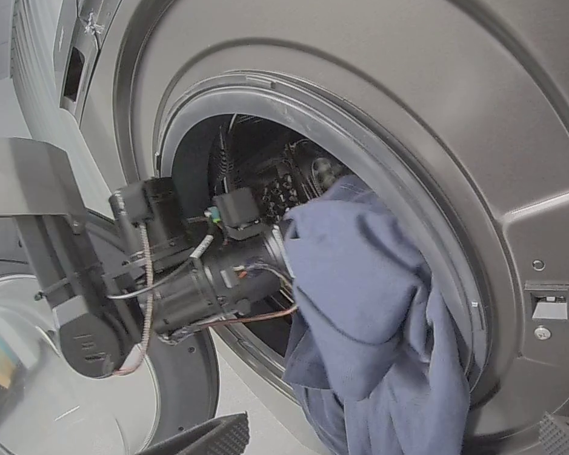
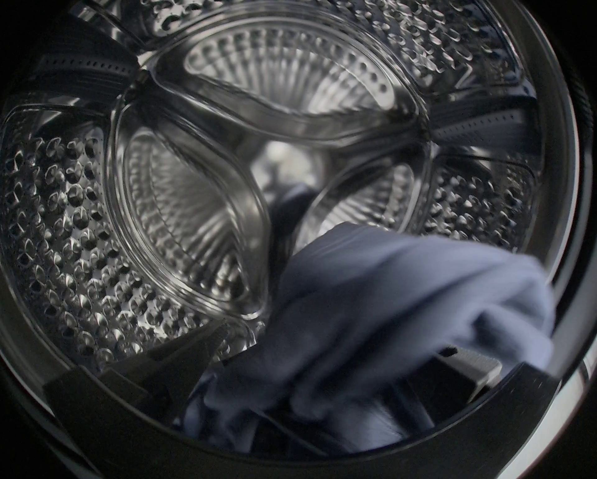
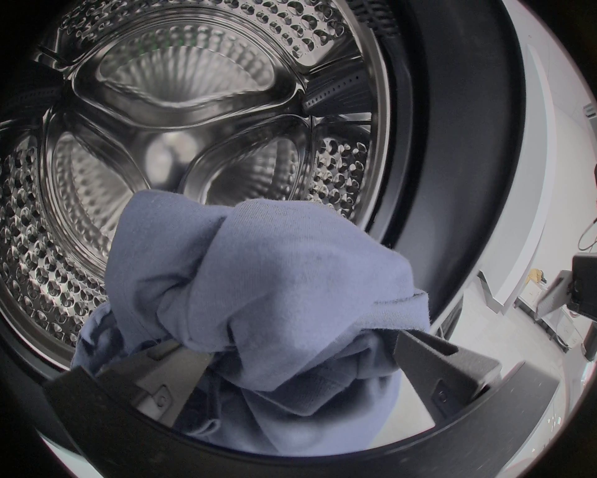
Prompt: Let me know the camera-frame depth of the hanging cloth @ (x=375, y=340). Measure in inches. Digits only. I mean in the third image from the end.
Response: 6.7

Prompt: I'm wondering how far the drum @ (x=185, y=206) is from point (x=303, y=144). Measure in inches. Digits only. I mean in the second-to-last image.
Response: 6.4

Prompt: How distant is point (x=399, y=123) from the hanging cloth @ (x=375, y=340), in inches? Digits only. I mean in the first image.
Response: 4.7

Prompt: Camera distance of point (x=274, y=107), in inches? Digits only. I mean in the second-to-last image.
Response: 5.6

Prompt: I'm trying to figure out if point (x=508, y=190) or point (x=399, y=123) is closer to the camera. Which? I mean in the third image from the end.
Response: point (x=508, y=190)

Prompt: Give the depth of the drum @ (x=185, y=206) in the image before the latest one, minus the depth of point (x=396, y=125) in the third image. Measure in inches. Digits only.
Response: 4.2

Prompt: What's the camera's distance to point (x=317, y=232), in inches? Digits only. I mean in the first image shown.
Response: 8.0

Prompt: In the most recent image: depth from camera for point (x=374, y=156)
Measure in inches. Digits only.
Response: 3.8

